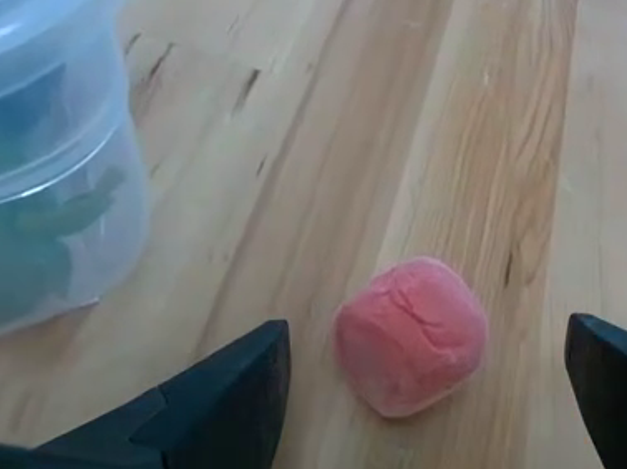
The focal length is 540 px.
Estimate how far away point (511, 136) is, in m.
0.162
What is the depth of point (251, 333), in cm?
9.8
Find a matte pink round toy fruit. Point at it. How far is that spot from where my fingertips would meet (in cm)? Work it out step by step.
Where the fingertips would meet: pixel (426, 341), depth ≈ 11.0 cm
Matte pink round toy fruit: pixel (410, 323), depth ≈ 10.6 cm
Forward = object depth − fingertip depth = 10.6 − 11.0 = -0.4 cm
Right of the fingertips ≈ -0.3 cm
Down from the fingertips ≈ -0.4 cm
Distance = √(forward² + right² + down²) = √((-0.4)² + (-0.3)² + (-0.4)²) = 0.6 cm
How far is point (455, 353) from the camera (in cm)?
10.7
